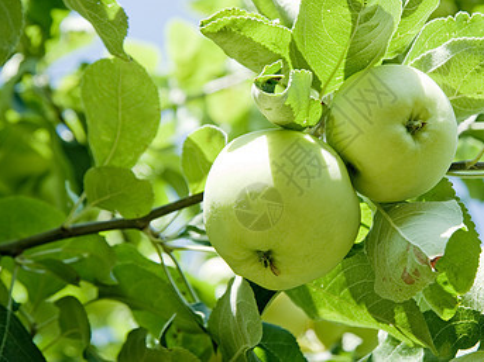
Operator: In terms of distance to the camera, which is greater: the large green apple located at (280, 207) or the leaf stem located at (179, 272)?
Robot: leaf stem
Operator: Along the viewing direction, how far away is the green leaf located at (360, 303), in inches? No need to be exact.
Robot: 20
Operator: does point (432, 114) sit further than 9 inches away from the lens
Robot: Yes.
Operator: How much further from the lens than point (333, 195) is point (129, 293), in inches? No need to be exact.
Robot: 7
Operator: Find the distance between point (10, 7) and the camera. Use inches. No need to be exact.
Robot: 23
